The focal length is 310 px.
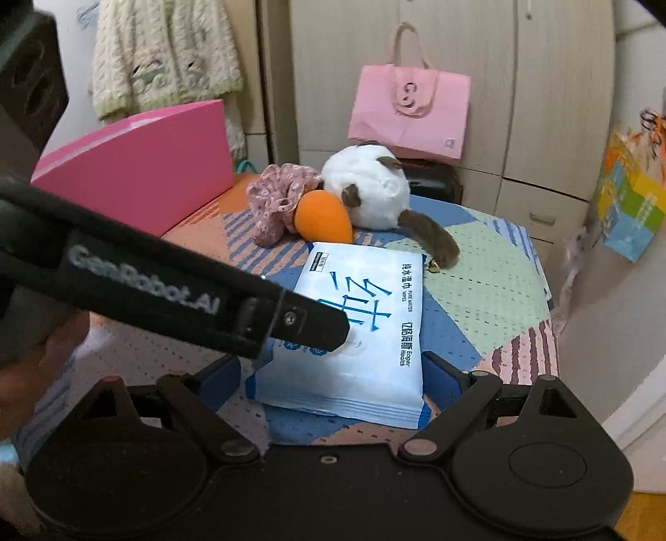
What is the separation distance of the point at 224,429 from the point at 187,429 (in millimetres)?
10

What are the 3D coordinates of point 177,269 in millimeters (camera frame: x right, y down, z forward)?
(-33, -4, 63)

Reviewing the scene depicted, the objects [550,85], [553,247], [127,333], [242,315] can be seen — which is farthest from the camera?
[553,247]

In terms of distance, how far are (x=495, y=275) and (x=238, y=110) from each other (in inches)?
49.09

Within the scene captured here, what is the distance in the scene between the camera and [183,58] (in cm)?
77.2

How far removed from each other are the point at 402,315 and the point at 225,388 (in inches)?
3.71

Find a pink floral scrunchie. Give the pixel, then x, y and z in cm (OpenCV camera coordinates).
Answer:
(275, 208), at (-3.8, -5.9, 22.5)

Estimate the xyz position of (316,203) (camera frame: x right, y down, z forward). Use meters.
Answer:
(-0.008, -0.063, 0.225)

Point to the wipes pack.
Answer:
[354, 333]

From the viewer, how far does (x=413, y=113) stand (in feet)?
2.35

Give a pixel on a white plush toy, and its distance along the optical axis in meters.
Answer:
[371,196], 0.232 meters

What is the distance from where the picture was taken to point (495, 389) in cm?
8.1

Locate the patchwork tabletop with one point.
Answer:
[479,287]

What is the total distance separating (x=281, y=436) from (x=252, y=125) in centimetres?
130.6

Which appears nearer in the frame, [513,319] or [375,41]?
[513,319]

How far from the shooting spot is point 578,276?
780mm

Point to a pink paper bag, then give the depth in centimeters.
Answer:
(410, 112), 71.9 centimeters

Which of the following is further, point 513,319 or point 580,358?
point 580,358

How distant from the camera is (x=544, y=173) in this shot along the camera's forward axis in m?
0.76

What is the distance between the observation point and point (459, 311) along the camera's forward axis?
0.18 metres

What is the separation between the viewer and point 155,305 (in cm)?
6.1

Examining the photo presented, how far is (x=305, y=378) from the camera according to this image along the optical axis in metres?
0.13

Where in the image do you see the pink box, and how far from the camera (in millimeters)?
(137, 167), 221 millimeters
